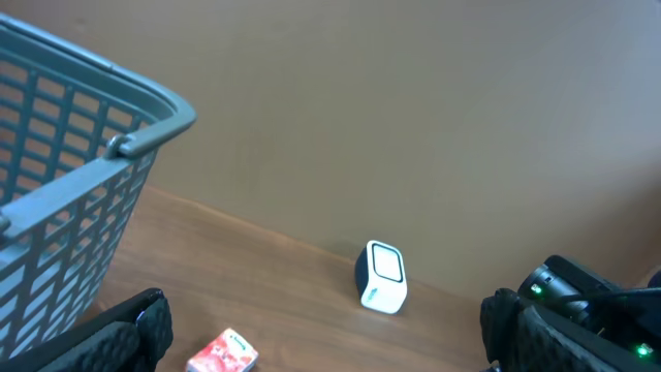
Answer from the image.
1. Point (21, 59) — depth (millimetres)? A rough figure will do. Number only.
350
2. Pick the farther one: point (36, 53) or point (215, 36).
point (215, 36)
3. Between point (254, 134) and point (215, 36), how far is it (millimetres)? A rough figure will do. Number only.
186
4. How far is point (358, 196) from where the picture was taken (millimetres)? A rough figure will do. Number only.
735
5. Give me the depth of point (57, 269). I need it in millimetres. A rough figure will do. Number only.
227
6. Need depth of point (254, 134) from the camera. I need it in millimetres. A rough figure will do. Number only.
663
